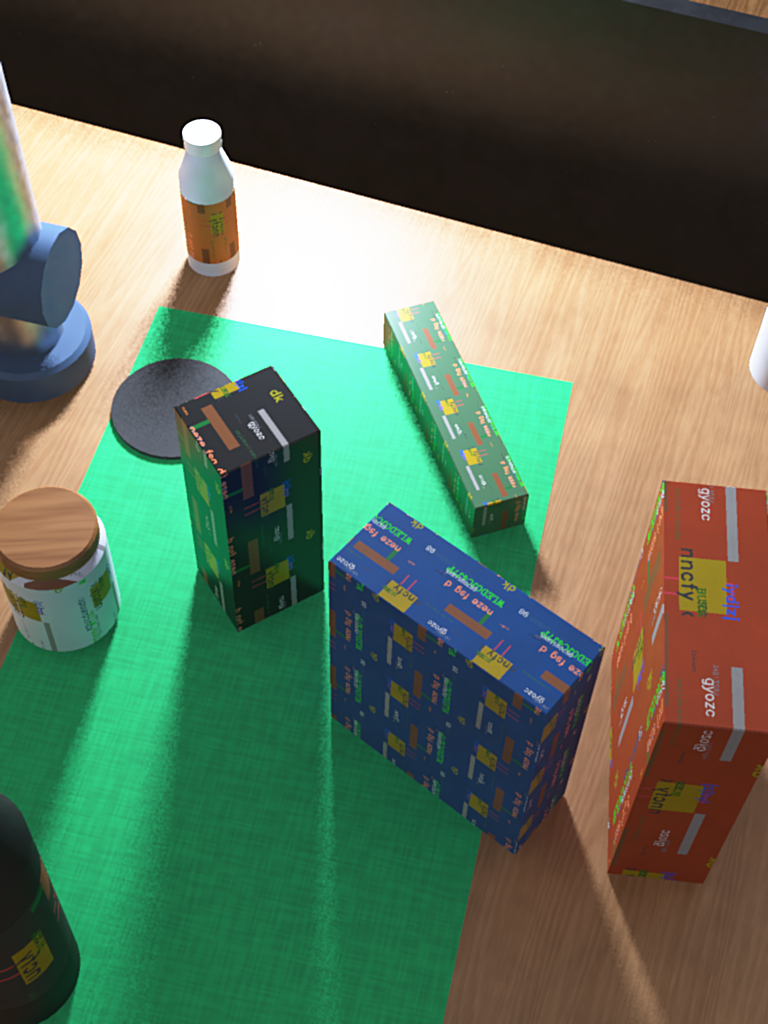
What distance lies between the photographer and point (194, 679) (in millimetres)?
1058

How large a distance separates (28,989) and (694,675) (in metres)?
0.426

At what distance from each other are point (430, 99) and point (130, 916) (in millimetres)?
785

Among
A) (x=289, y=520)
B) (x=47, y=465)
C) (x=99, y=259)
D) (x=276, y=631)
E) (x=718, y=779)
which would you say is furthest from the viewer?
(x=99, y=259)

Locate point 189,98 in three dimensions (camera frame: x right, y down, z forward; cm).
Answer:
(-19.2, -40.8, 146.5)

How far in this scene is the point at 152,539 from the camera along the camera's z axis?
1.128 m

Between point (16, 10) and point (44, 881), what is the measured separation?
0.954 meters

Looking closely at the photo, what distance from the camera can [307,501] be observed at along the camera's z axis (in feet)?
3.290

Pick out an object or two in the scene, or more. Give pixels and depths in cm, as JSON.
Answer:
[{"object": "box", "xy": [689, 683], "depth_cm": 82.1}, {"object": "jar", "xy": [57, 569], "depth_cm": 98.6}]

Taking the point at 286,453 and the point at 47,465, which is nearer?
the point at 286,453

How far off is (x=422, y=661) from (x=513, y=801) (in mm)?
117

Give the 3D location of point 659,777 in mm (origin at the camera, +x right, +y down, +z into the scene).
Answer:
(160, 154, 860)

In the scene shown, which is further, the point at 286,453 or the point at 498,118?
the point at 498,118

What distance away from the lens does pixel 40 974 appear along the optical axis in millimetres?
865

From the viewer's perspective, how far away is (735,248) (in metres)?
1.375

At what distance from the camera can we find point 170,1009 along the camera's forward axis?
0.922m

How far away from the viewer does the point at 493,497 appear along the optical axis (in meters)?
1.109

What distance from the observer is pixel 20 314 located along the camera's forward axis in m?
1.128
